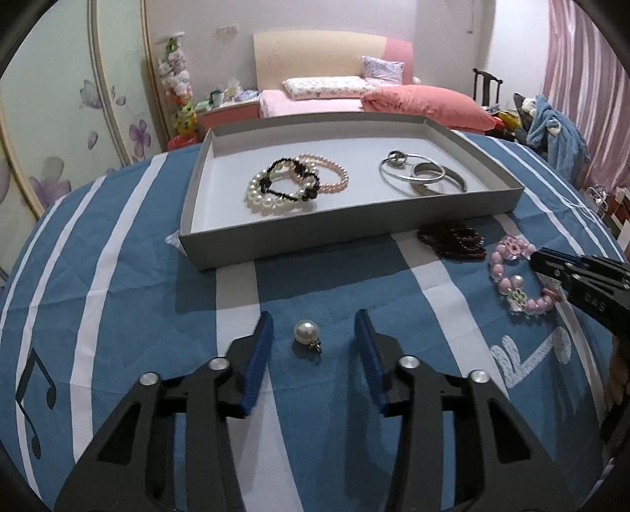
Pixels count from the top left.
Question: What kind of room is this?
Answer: a bedroom

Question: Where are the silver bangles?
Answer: in the grey tray

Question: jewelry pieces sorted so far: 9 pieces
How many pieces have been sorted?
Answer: 9 pieces

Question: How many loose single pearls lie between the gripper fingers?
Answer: There is one.

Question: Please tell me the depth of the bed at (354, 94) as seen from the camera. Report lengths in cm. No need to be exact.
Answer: 148 centimetres.

